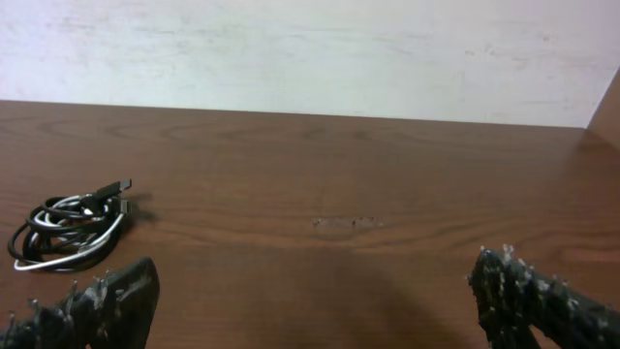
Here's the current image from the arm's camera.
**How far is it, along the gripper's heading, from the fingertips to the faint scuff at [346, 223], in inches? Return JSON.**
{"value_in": 9.1}

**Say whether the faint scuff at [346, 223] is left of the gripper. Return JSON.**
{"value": false}

